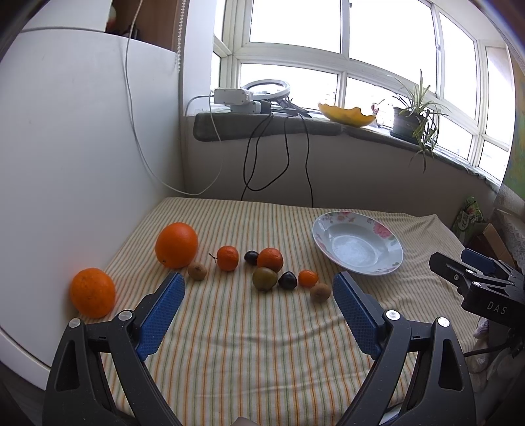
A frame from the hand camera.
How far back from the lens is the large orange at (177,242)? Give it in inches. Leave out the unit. 10.5
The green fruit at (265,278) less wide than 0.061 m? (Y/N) Y.
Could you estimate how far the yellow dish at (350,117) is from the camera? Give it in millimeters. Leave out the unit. 477
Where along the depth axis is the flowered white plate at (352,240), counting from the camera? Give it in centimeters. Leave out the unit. 35.6
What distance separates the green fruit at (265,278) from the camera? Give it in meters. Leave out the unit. 0.256
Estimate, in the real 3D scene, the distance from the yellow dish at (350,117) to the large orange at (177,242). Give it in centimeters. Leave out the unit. 53.6
